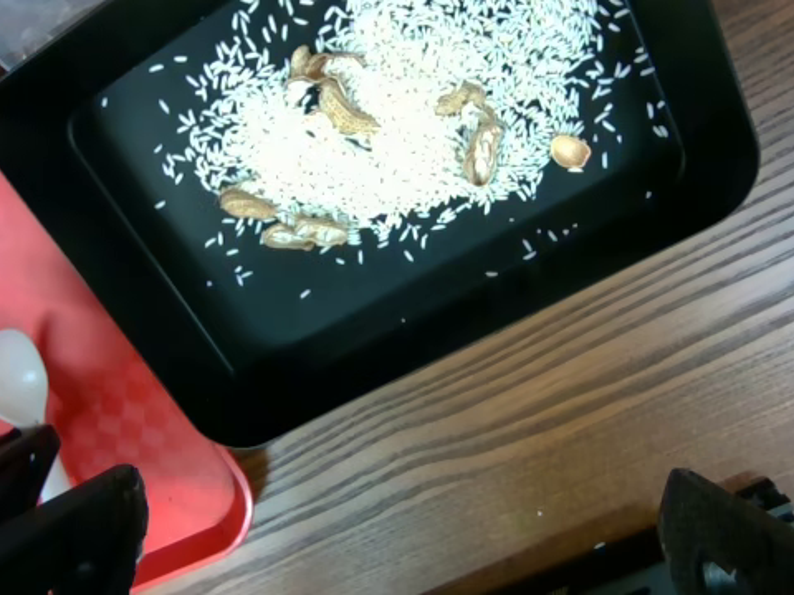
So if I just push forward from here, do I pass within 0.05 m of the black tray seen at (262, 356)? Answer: No
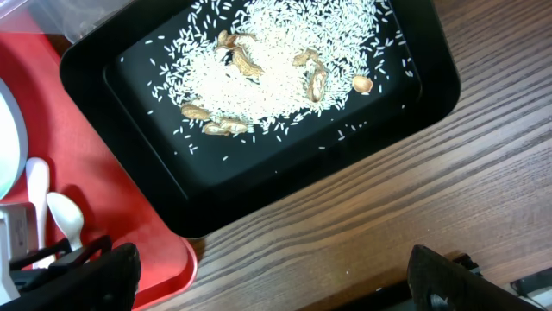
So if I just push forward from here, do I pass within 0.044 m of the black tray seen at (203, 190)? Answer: No
